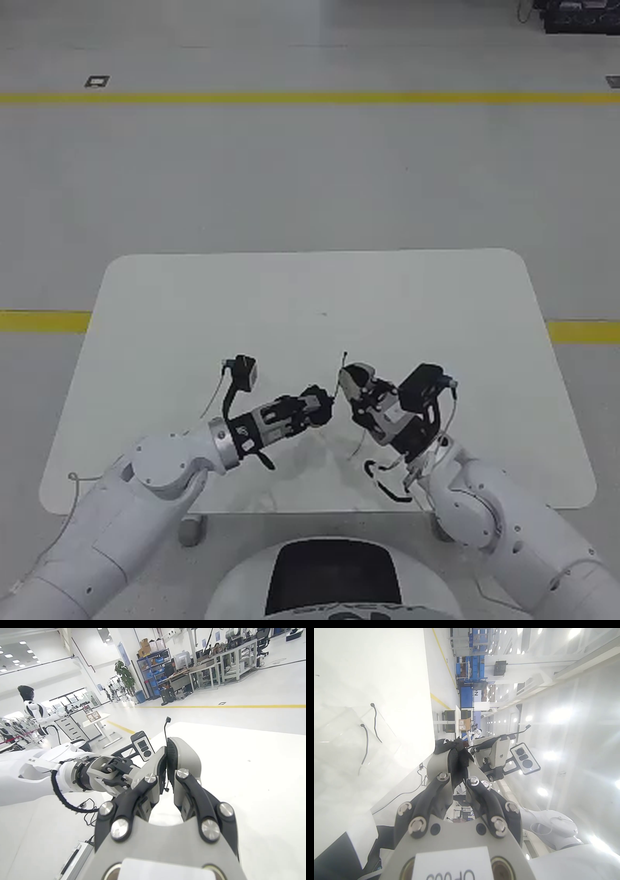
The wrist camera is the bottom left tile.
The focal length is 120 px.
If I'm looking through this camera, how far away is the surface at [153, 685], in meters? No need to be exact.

approximately 4.39 m

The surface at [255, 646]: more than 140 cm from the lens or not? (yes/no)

yes

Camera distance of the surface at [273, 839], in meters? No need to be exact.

approximately 0.21 m

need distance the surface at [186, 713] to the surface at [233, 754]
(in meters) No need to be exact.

approximately 2.48 m

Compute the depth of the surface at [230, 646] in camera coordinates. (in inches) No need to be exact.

approximately 109 in

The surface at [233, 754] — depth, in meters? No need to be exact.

approximately 0.39 m

